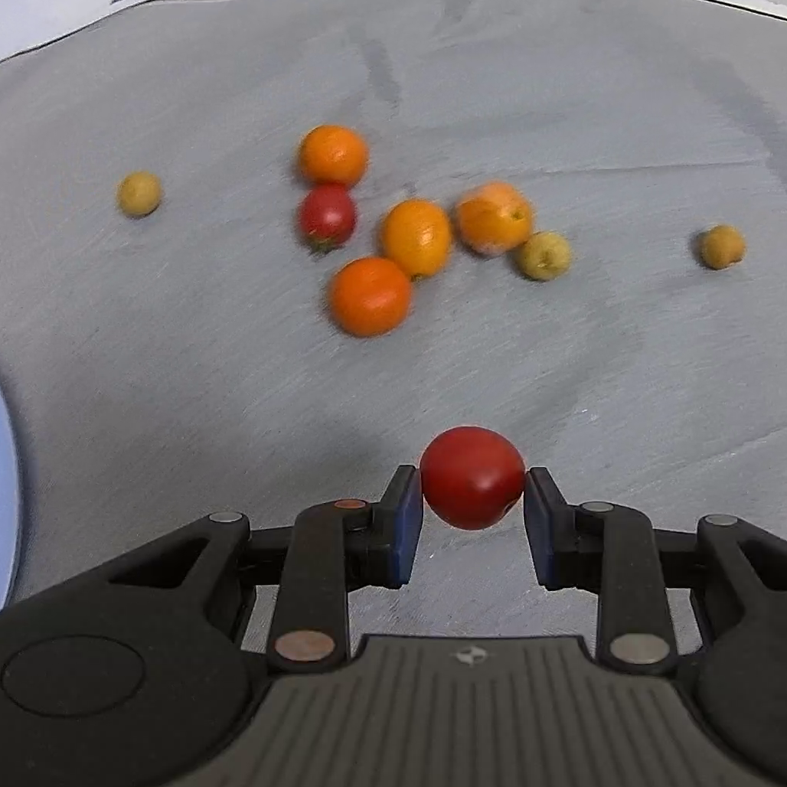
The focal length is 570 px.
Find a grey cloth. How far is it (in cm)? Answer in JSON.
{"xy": [646, 153], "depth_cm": 34.4}
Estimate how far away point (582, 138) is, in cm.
33.8
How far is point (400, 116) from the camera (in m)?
0.32
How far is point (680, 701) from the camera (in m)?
0.05
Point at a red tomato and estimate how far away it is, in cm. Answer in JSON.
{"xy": [471, 478], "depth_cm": 13.8}
